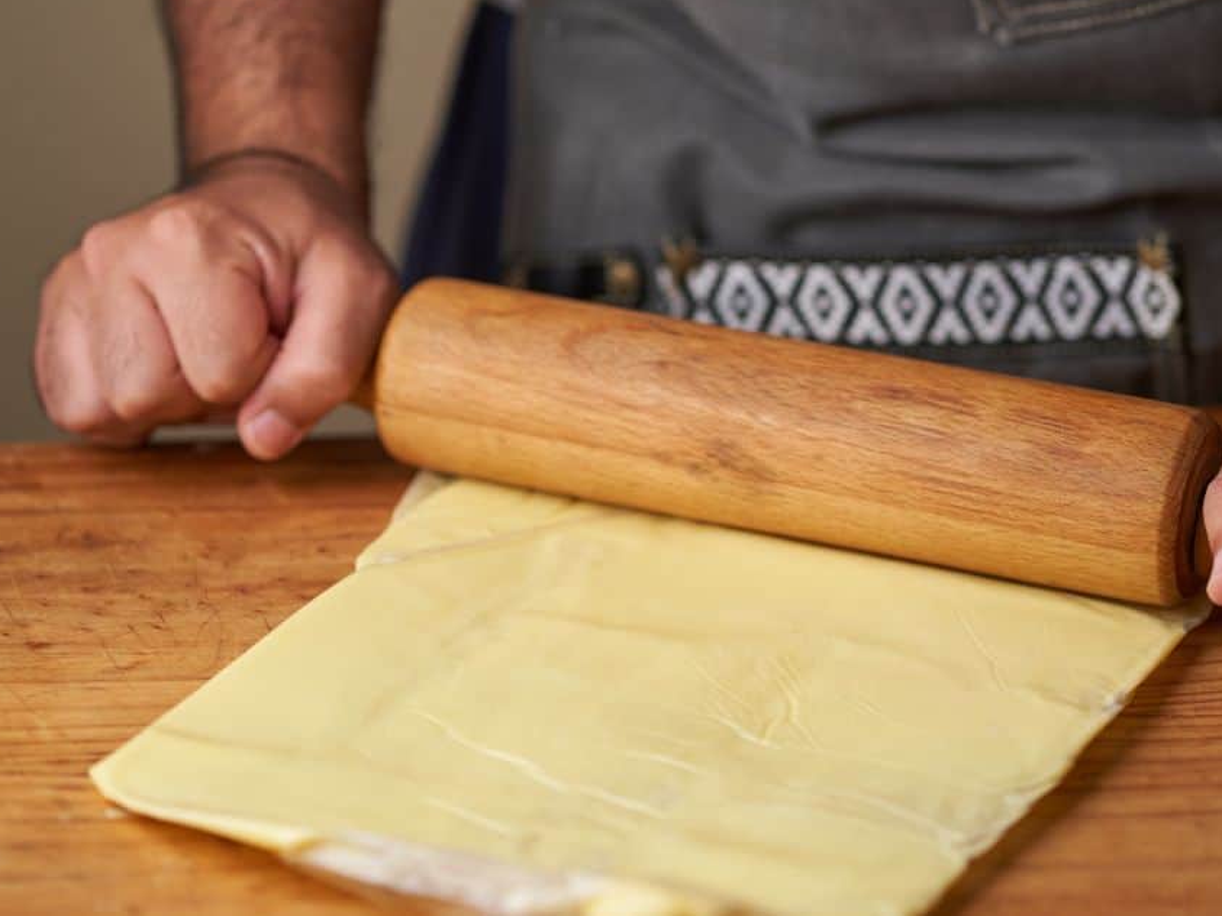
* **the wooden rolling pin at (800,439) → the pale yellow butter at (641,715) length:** 118mm
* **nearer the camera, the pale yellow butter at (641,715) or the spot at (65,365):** the pale yellow butter at (641,715)
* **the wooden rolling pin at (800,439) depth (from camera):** 792mm
